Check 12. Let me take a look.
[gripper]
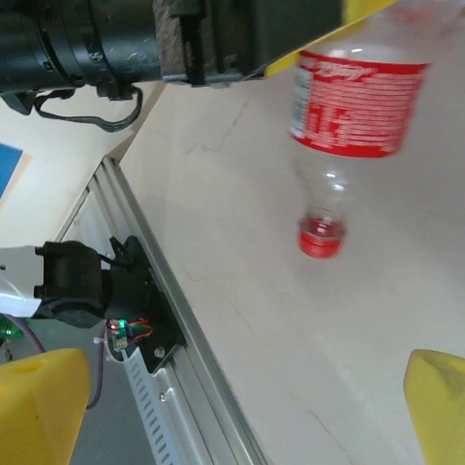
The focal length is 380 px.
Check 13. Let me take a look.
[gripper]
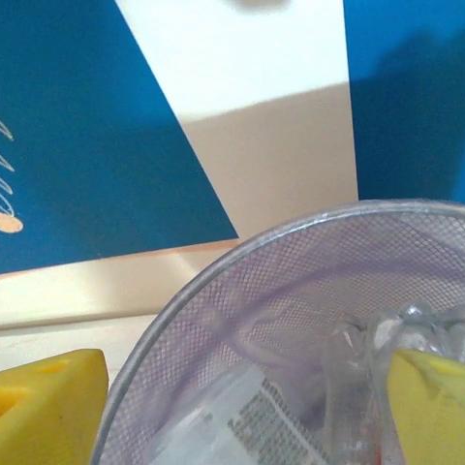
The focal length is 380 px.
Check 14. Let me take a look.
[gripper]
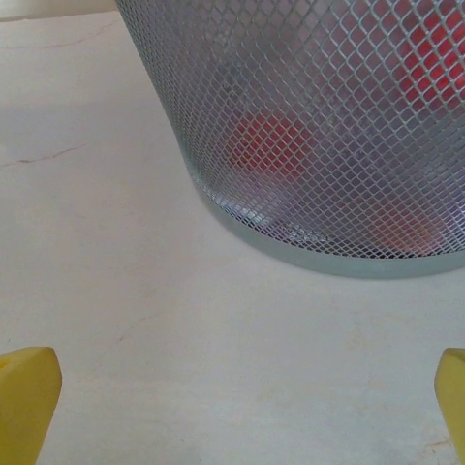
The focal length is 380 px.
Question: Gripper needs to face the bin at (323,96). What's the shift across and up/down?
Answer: right 20 millimeters; up 59 millimeters

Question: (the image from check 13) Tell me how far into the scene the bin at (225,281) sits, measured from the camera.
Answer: 206 millimeters

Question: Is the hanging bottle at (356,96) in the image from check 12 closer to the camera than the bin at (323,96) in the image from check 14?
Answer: no

